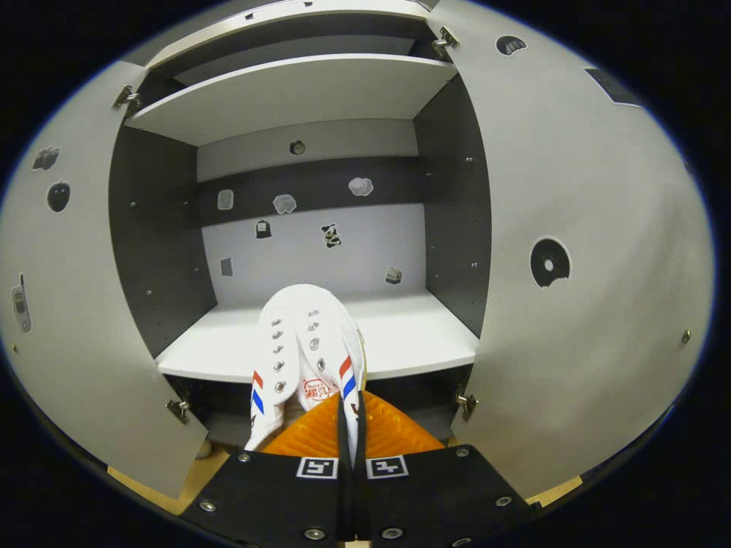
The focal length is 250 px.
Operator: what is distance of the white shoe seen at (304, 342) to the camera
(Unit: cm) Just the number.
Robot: 17.3
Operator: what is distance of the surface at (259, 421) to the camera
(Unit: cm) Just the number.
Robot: 12.0
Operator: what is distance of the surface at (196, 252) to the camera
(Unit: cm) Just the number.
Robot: 44.7
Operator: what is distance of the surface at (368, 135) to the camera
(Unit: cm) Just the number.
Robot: 45.2
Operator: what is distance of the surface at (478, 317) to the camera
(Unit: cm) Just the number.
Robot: 32.6
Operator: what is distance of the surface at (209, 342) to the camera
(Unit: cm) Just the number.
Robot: 34.3
